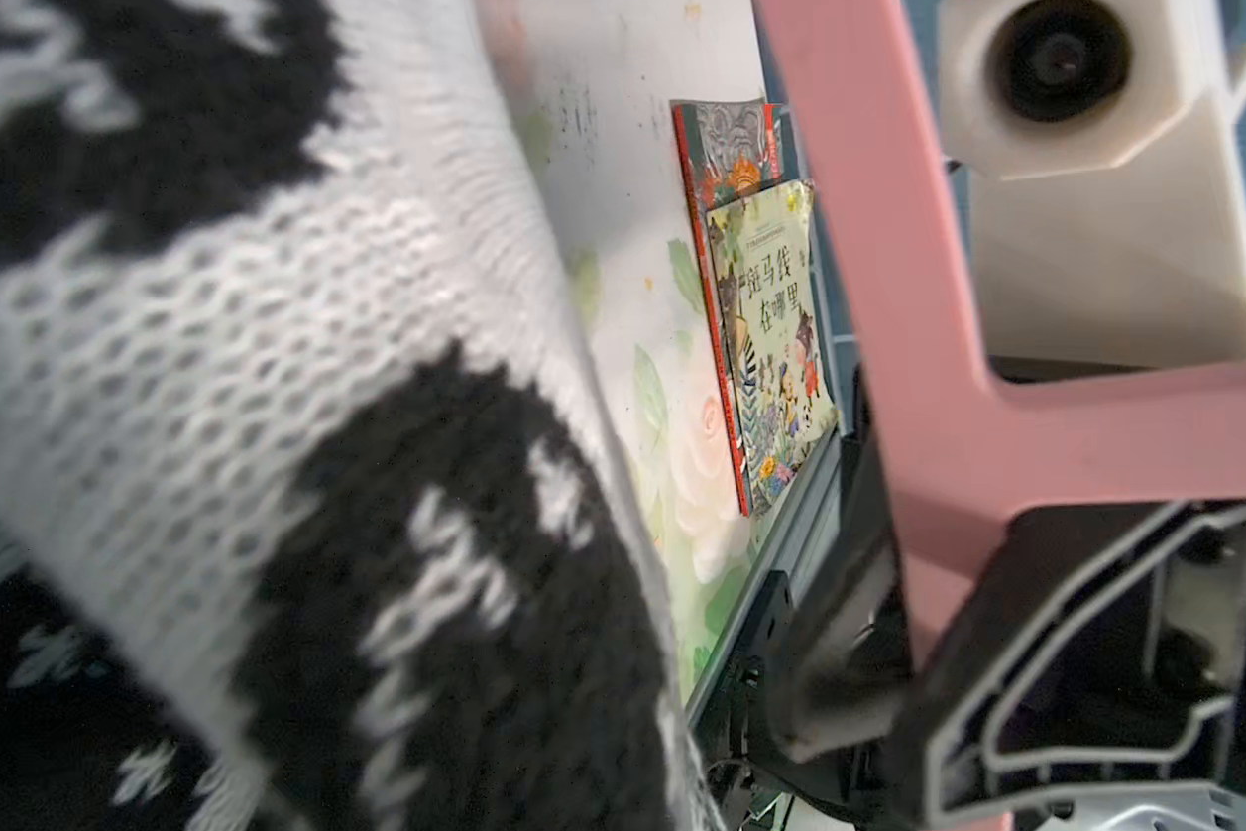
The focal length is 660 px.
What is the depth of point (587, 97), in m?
0.28
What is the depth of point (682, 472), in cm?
34.9
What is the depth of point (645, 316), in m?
0.32
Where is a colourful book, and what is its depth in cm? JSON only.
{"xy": [764, 227], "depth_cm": 44.2}
